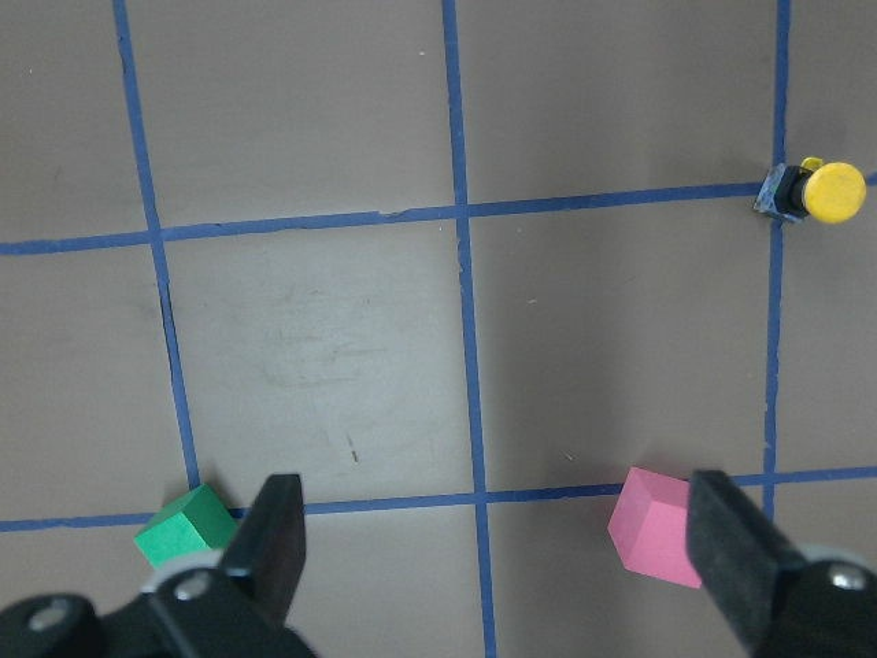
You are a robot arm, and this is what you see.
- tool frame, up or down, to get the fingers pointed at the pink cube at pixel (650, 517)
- Down
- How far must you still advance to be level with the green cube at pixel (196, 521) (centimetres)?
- 30.6 centimetres
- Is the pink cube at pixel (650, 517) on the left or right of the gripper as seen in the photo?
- Right
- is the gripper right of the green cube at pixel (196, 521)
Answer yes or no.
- Yes
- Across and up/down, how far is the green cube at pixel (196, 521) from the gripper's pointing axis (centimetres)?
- 21.6 centimetres left; 18.1 centimetres down
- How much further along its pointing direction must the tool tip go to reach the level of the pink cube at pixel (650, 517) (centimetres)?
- 28.5 centimetres
